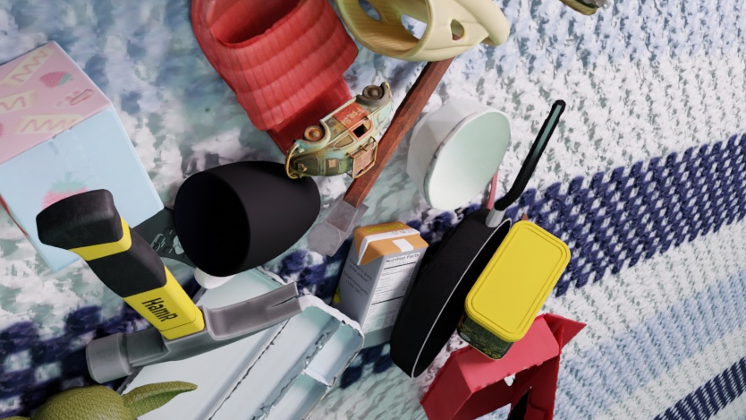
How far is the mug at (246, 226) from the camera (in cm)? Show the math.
Edges: (172, 215), (318, 215)
Real size ~ 11.9 cm
Size in pixels = 318 - 172 = 146 px
Focal length ~ 820 px
Depth = focal length * real size / size in pixels = 820 * 11.9 / 146 = 66.8 cm
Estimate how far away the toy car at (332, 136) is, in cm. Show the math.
Edges: (287, 175), (392, 101)
Real size ~ 10.4 cm
Size in pixels = sqrt((392 - 287)**2 + (175 - 101)**2) = 128 px
Depth = focal length * real size / size in pixels = 820 * 10.4 / 128 = 66.6 cm
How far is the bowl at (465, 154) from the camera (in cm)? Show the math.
Edges: (456, 98), (456, 208)
Real size ~ 11.0 cm
Size in pixels = 208 - 98 = 110 px
Depth = focal length * real size / size in pixels = 820 * 11.0 / 110 = 82.0 cm
